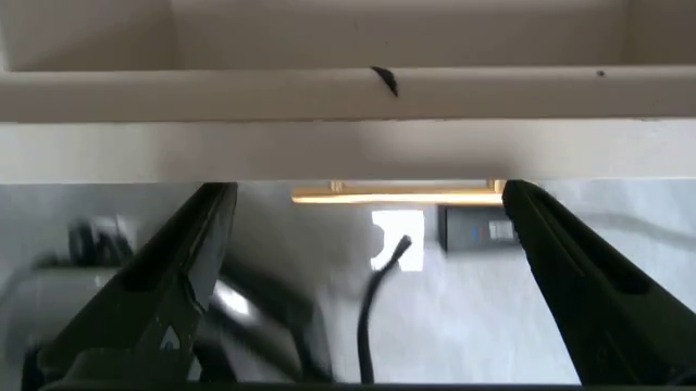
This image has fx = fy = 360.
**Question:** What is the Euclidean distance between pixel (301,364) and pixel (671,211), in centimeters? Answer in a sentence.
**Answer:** They're about 75.1 cm apart.

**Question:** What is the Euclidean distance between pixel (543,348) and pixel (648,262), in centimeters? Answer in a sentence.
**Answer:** They're about 27.6 cm apart.

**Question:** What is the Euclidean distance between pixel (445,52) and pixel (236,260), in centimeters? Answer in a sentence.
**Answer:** They're about 57.4 cm apart.

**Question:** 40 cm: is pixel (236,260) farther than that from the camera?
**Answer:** yes

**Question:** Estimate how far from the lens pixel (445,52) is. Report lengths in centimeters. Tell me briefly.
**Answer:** 24.5 cm.

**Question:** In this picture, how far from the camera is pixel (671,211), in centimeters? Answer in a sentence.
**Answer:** The camera is 68.1 cm from pixel (671,211).

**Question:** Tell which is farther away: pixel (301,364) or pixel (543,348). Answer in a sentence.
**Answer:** The more distant is pixel (543,348).

